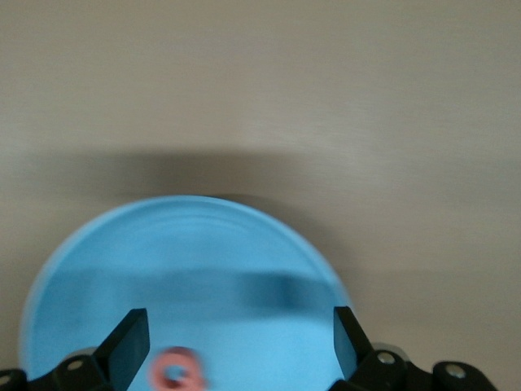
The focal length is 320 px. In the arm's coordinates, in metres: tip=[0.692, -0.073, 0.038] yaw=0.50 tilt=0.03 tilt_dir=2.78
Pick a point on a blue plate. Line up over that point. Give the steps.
Blue plate: pixel (232, 287)
Spot straight below the gripper: (246, 283)
Gap right in the picture ≈ -0.008 m
Gap up in the picture ≈ -0.002 m
Picture right, in the arm's axes = (cos(yaw), sin(yaw)) = (cos(0.50), sin(0.50)) = (0.878, 0.479)
Picture up, in the arm's axes = (-sin(yaw), cos(yaw)) = (-0.479, 0.878)
Move = gap right · picture right + gap up · picture up = -0.008 · (0.878, 0.479) + (-0.002) · (-0.479, 0.878) = (-0.006, -0.006) m
Target = tip + move = (0.692, -0.073) + (-0.006, -0.006) = (0.686, -0.079) m
Distance to move = √((-0.006)² + (-0.006)²) = 0.008 m
Lined up to begin with (within 0.02 m)? 0.008 < 0.02, so yes
